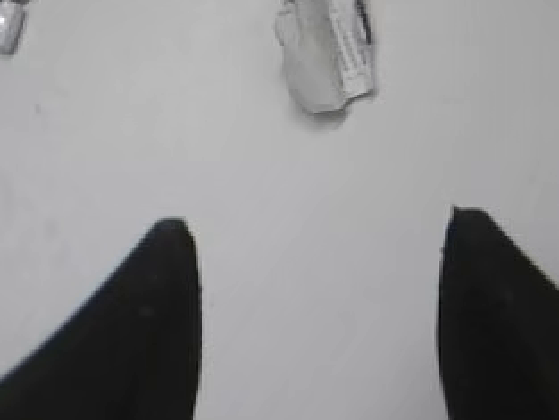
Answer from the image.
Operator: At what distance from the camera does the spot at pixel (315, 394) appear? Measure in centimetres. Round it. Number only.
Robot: 34
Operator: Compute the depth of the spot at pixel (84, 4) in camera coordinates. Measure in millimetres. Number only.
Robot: 360
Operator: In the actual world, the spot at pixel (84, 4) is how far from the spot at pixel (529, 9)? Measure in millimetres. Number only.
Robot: 186
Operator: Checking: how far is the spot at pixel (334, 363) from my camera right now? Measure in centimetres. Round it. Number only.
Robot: 34
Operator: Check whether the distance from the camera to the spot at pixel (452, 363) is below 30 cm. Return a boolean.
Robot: true
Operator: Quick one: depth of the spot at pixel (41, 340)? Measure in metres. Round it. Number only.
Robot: 0.35
